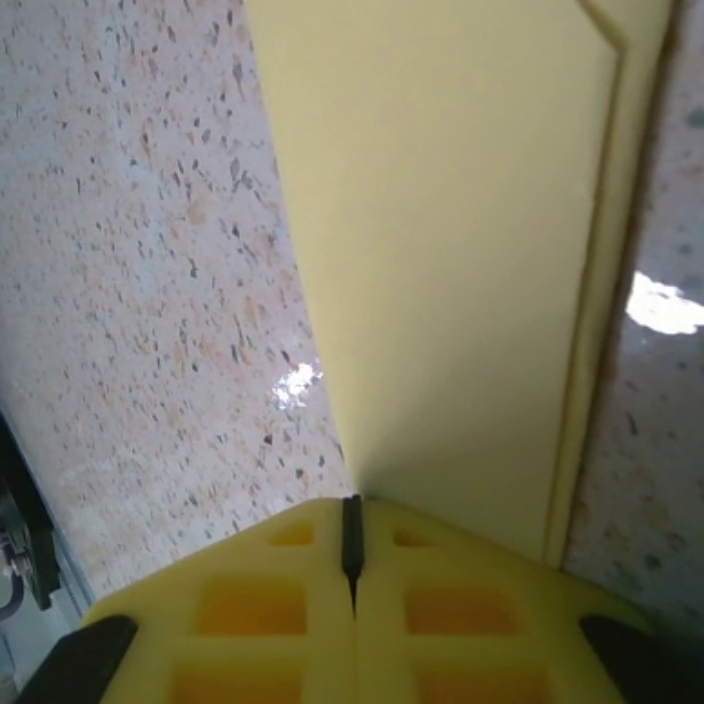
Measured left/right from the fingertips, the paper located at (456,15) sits 0.008 m to the right.
